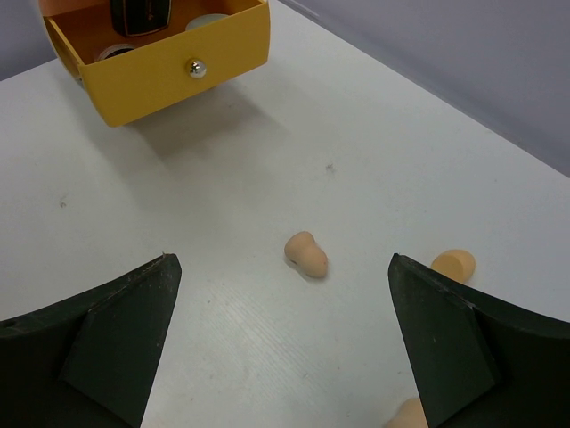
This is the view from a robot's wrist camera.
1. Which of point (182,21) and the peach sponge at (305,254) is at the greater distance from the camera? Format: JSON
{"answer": "point (182,21)"}
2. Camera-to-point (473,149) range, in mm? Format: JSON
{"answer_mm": 535}
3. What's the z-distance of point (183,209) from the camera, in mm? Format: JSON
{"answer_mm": 448}
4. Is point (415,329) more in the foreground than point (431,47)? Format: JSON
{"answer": true}
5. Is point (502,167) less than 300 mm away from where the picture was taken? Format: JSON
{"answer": false}
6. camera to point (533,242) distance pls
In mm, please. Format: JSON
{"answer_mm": 451}
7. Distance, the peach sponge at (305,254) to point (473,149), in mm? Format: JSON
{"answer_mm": 336}
